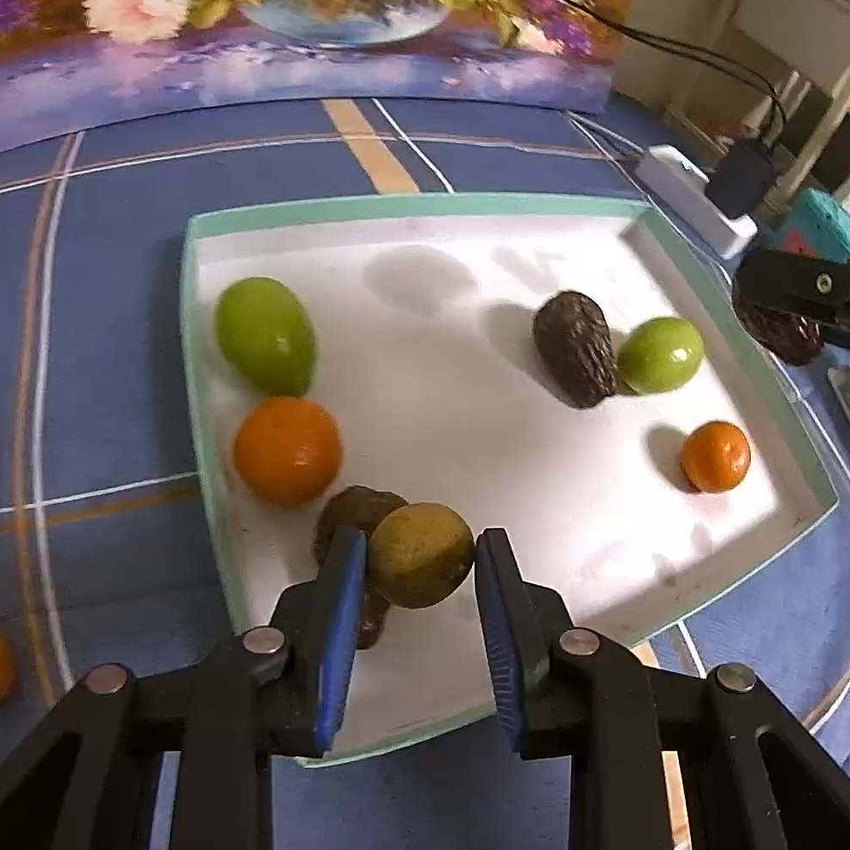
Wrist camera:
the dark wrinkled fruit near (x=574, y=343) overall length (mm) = 55
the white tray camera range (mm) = 263
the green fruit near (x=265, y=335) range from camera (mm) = 191
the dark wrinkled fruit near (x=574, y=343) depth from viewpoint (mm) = 232
